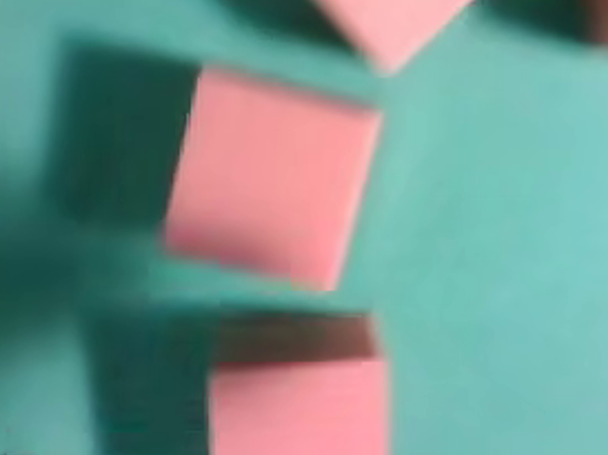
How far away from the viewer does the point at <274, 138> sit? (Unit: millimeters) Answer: 199
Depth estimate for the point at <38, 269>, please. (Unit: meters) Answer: 0.233
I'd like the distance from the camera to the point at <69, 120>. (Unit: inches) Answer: 9.0
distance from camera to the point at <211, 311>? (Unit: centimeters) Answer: 23.6
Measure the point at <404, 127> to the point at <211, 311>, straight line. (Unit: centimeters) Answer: 5.7
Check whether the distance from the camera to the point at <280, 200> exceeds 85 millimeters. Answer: Yes.
